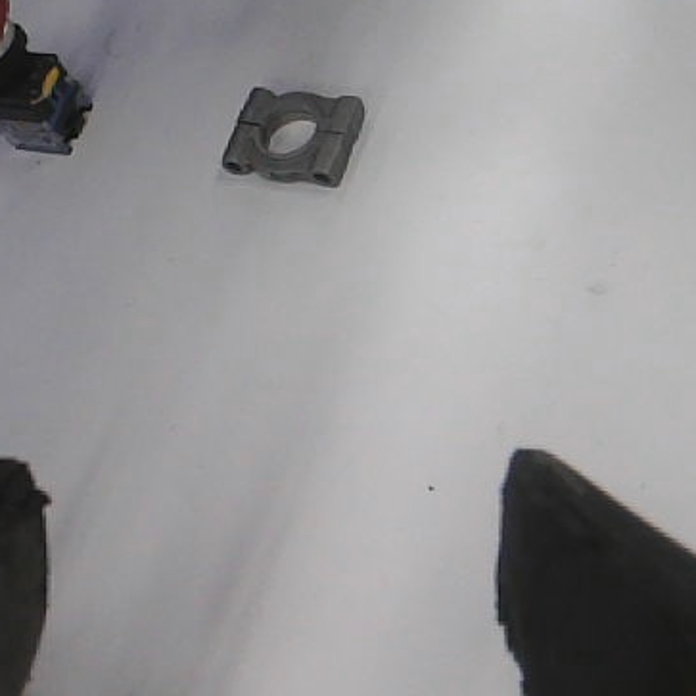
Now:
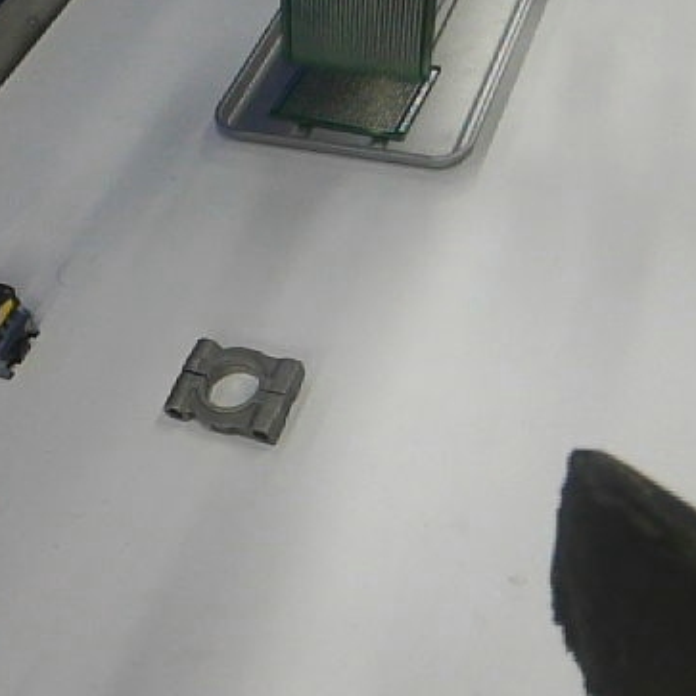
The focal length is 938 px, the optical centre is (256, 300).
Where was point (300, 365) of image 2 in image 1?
[359, 102]
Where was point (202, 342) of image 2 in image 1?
[255, 91]
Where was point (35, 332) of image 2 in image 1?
[89, 106]
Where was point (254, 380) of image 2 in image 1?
[312, 124]
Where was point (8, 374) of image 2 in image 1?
[67, 150]
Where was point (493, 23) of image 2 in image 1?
out of view
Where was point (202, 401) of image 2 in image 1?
[260, 151]
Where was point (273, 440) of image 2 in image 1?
[335, 181]
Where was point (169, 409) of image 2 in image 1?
[227, 163]
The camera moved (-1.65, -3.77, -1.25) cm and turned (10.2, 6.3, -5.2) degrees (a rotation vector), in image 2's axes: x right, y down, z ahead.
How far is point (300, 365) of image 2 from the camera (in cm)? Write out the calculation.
In image 1: (359, 102)
Lens distortion: small
With the camera's turn undone = (359, 102) rotated by (-10.2, -6.3, 5.2) degrees = (264, 278)
Shift in y = 278 − 365 = -87 px
Pixels from centre = 278 − 300 = -22 px
Depth = (focal length × move down − pixels from centre × move ahead) ÷ shift = (938 × (-3.77) − (-22) × (-1.25)) ÷ (-87) = (-3536.26 − 27.5) ÷ (-87) = -3563.76 ÷ (-87) = 41.0 cm
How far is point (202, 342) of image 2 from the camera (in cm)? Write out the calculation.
In image 1: (255, 91)
Lens distortion: small
With the camera's turn undone = (255, 91) rotated by (-10.2, -6.3, 5.2) degrees = (164, 257)
Shift in y = 257 − 342 = -85 px
Pixels from centre = 257 − 300 = -43 px
Depth = (focal length × move down − pixels from centre × move ahead) ÷ shift = (938 × (-3.77) − (-43) × (-1.25)) ÷ (-85) = (-3536.26 − 53.75) ÷ (-85) = -3590.01 ÷ (-85) = 42.2 cm
